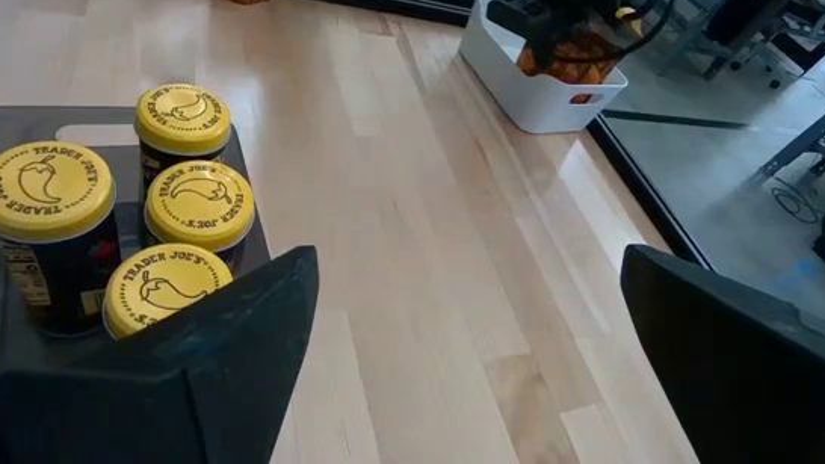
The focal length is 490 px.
For the yellow-lidded brown jar at (46, 183), what's the left/right correction for the gripper? Give it in cm. That's 17.7 centimetres to the left.
Identify whether the yellow-lidded spice jar at (200, 206) is left or right of the gripper in the image. Left!
How far past the fingertips, in the pointing direction, is the yellow-lidded spice jar at (200, 206)? Give it in cm. Around 12.2 centimetres forward.
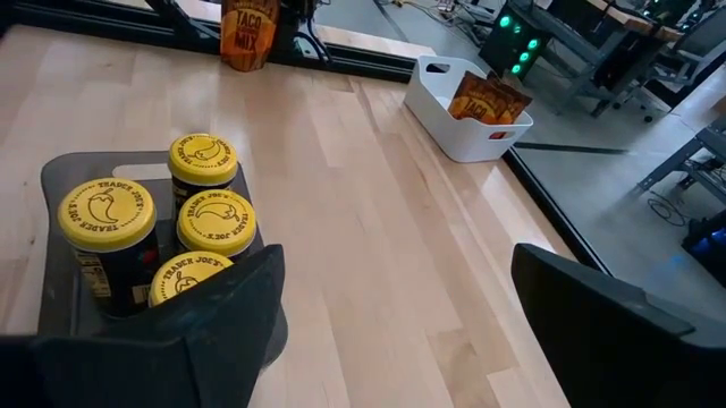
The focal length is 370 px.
For the yellow-lidded brown jar at (218, 220), what's the left/right correction for the gripper? Give it in cm. That's 10.5 centimetres to the left.
Identify whether the yellow-lidded spice jar at (107, 211) is left or right of the gripper in the image. Left!
How far past the fingertips, in the pointing direction, is the yellow-lidded spice jar at (107, 211)? Give it in cm. Around 11.0 centimetres forward.
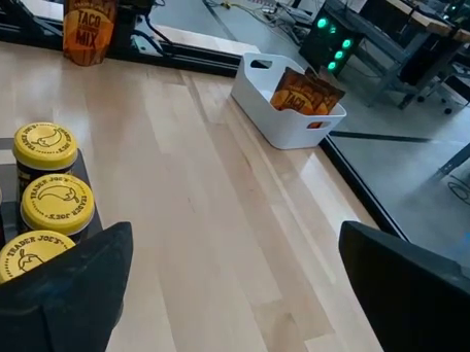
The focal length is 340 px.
For the yellow-lidded spice jar at (58, 205), what's the left/right correction for the gripper? Give it in cm. That's 11.4 centimetres to the left.
How far past the fingertips, in the pointing direction, is the yellow-lidded spice jar at (58, 205)? Give it in cm. Around 12.2 centimetres forward.
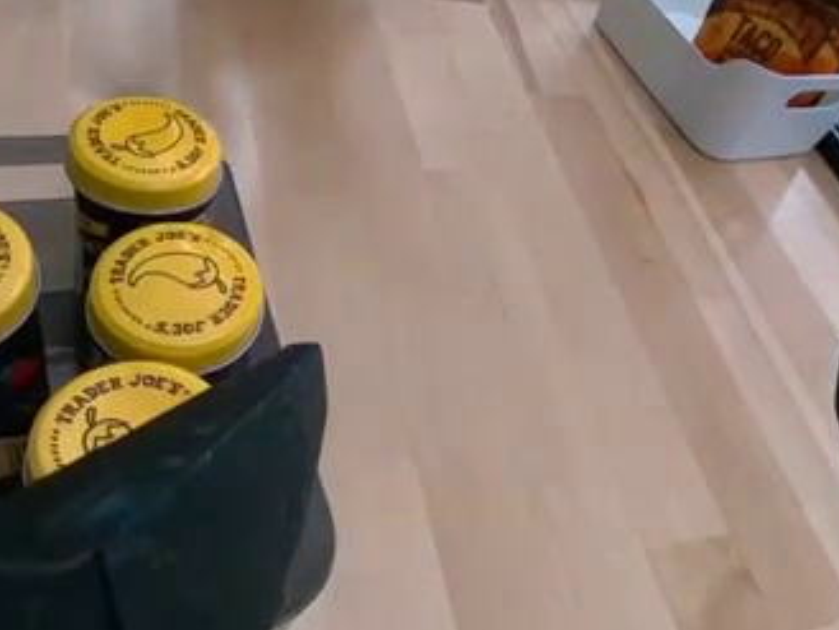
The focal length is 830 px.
For the yellow-lidded spice jar at (126, 391), what's the left/right correction for the gripper? Give it in cm. That's 10.9 centimetres to the left.
How far past the fingertips, in the pointing direction, is the yellow-lidded spice jar at (126, 391)? Give it in cm. Around 9.4 centimetres forward.
